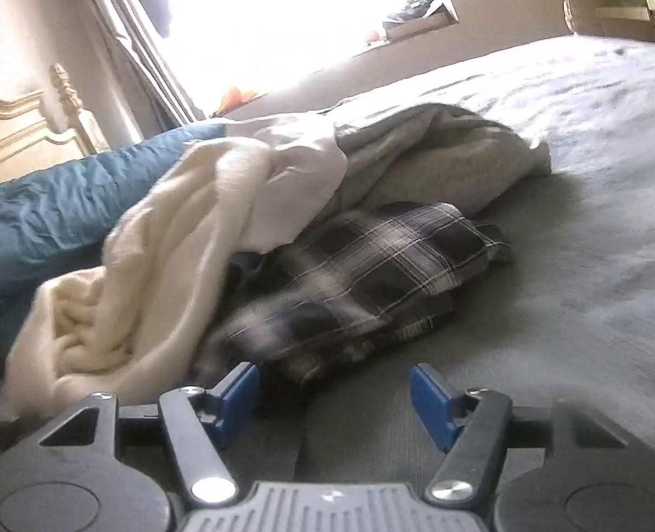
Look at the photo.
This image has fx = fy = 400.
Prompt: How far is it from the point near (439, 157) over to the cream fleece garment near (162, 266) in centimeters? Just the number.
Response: 26.8

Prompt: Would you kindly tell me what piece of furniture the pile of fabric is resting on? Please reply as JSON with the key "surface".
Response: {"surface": "bed"}

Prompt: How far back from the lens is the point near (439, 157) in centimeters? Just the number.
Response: 33.7

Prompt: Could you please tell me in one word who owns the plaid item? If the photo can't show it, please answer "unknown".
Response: Unknown

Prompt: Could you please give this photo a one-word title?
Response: Laundry

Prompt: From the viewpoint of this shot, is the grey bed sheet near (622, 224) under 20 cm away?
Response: no

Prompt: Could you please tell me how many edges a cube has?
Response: A cube has 12 edges.

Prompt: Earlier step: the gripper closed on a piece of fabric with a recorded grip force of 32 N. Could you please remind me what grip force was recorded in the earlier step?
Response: It was 32 N.

